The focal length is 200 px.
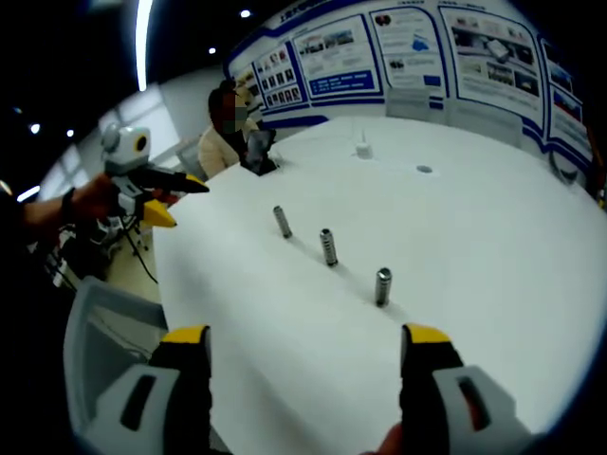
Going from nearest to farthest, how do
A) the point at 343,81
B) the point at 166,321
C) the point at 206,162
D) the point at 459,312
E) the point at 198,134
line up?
the point at 459,312
the point at 166,321
the point at 206,162
the point at 343,81
the point at 198,134

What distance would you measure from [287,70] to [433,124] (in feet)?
8.663

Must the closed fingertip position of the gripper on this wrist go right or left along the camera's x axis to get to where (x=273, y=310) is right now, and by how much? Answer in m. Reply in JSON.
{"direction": "left", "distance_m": 0.045}

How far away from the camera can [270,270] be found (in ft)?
0.936

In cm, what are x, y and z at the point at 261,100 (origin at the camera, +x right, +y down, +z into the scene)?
(-86.1, -256.3, 309.0)

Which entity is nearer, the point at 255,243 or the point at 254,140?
the point at 255,243

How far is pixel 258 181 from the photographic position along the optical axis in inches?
21.64

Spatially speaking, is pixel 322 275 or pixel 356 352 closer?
pixel 356 352

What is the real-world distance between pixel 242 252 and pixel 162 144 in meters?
4.433

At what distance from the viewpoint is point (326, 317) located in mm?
212

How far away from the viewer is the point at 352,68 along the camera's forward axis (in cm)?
166.6

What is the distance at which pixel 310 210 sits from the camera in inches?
14.72

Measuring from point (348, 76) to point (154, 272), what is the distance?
313.0 centimetres

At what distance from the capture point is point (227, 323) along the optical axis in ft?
0.756

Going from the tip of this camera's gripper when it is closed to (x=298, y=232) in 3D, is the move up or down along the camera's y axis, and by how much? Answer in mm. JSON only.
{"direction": "up", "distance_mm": 65}

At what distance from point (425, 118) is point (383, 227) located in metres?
1.749

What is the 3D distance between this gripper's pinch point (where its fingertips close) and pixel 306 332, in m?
0.090

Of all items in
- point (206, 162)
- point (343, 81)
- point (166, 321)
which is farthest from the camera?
point (343, 81)

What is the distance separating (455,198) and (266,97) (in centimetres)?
374.9

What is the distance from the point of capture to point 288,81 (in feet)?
7.821

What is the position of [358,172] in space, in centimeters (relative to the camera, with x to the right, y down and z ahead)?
(12.4, -14.6, 44.5)

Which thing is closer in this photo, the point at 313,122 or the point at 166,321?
the point at 166,321

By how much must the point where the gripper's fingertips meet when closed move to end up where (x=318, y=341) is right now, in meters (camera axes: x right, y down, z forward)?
(0.008, 0.053, 0.066)

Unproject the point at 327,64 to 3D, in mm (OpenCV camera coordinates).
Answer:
(263, -2127, 1810)

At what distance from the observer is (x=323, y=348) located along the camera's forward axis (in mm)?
184

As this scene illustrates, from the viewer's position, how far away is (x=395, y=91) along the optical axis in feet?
4.643

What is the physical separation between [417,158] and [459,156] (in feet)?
0.486
